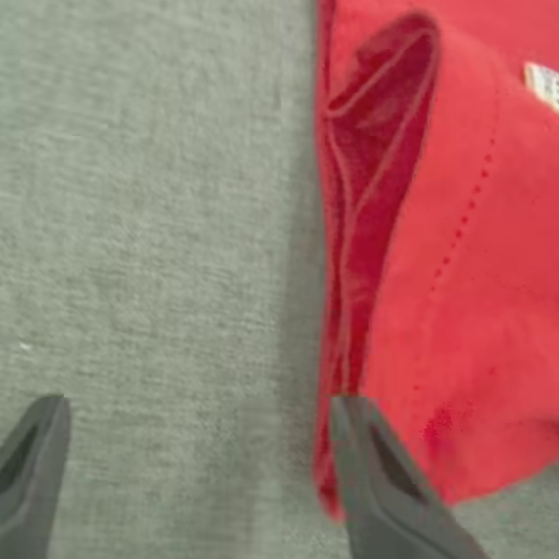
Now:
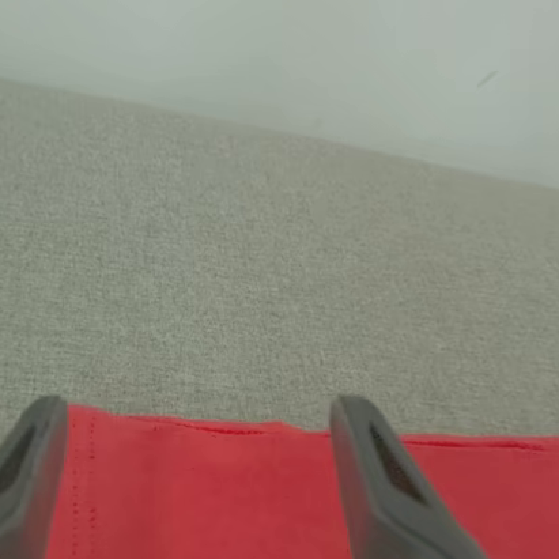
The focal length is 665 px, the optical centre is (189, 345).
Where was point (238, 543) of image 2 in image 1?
out of view
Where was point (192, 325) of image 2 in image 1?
out of view
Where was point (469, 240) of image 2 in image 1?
out of view
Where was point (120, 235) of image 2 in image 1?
out of view
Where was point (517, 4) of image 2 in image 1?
out of view
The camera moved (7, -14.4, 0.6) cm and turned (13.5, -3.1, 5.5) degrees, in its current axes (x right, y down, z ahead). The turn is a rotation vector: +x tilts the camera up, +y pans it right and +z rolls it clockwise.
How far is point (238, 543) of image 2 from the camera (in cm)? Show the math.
Same point in image 1: out of view, so can't triangulate
Estimated depth ≈ 19.6 cm
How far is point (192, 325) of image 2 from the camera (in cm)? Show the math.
Same point in image 1: out of view, so can't triangulate
Estimated depth ≈ 24.8 cm
